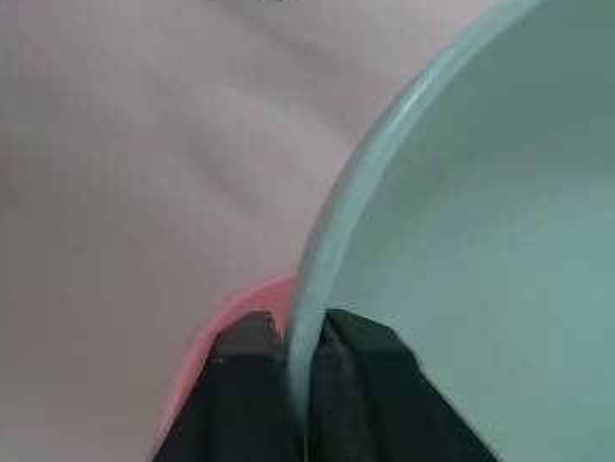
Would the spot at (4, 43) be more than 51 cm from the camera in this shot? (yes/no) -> No.
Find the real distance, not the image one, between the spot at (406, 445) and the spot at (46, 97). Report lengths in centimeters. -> Roughly 25.8 cm.
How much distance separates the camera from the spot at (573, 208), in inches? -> Roughly 4.9 in.
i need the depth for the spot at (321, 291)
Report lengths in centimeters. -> Roughly 7.9 cm.
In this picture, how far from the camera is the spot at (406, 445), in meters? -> Roughly 0.066 m.
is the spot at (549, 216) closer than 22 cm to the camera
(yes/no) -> Yes.
